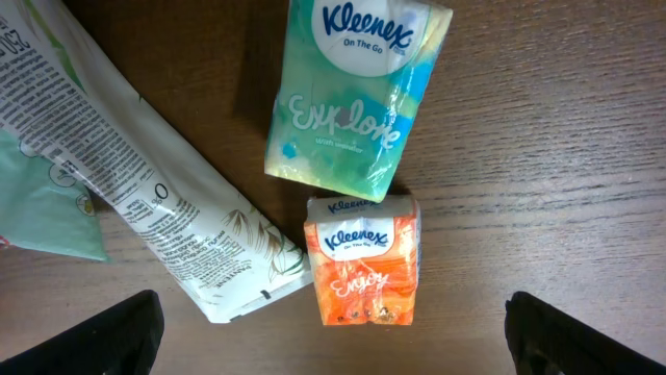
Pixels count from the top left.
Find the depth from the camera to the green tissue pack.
approximately 11.7 centimeters

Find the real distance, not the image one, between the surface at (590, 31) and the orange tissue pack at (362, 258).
approximately 13.1 centimeters

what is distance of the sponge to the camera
not in the image

